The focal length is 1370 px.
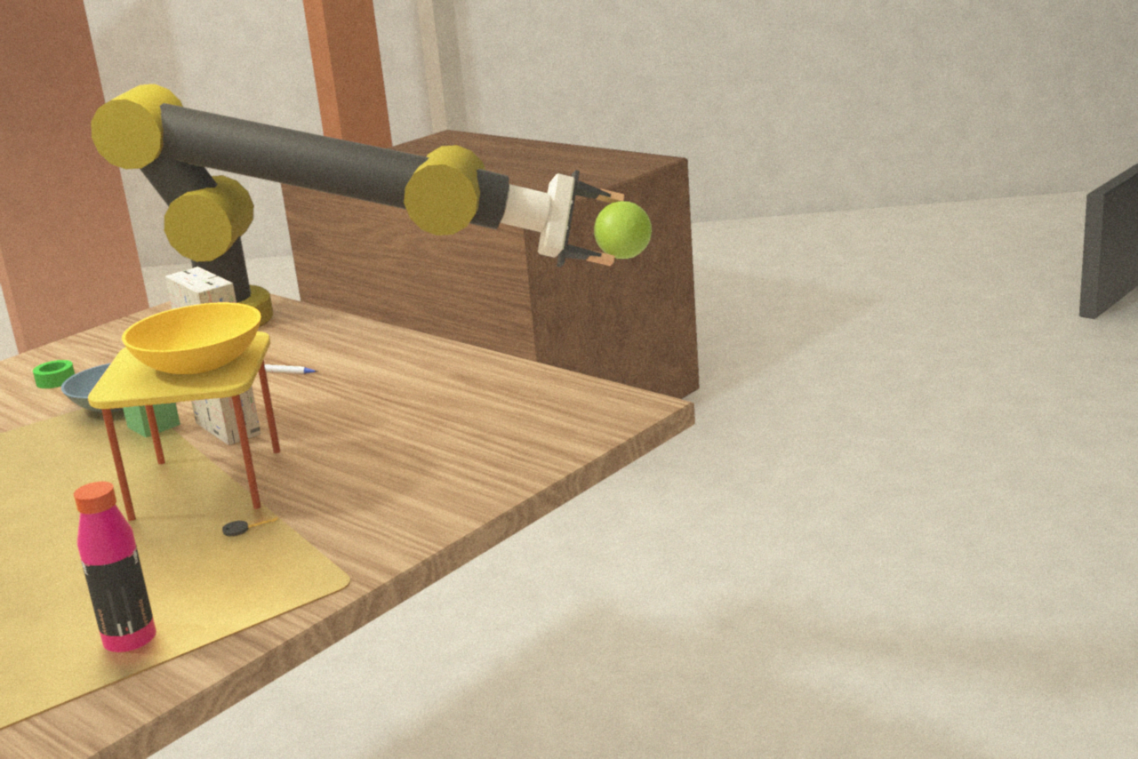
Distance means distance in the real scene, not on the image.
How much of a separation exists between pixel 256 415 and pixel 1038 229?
3427 mm

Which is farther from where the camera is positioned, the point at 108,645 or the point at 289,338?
the point at 289,338

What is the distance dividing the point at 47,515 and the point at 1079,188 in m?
4.098

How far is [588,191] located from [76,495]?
2.761 feet

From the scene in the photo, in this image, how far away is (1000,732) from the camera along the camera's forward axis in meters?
2.086

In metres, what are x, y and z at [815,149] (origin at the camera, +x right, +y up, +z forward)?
(0.834, 0.777, 4.615)

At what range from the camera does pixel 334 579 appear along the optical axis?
1177 mm

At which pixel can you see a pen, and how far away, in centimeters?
[288, 369], 163.4 centimeters

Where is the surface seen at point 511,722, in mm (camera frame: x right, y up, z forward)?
(-93, -555, 2213)

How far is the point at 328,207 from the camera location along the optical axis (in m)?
3.202

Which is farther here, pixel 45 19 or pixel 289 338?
pixel 45 19

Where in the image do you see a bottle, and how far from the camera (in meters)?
[113,570], 1.071 meters

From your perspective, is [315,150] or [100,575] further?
[315,150]

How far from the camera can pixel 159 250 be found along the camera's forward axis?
4755 mm

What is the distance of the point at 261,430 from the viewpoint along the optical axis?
148.9cm

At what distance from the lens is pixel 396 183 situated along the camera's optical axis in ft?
5.442

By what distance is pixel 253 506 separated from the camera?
1.311 meters

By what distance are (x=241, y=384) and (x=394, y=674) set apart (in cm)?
121.6

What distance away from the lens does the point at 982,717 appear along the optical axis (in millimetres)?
2123
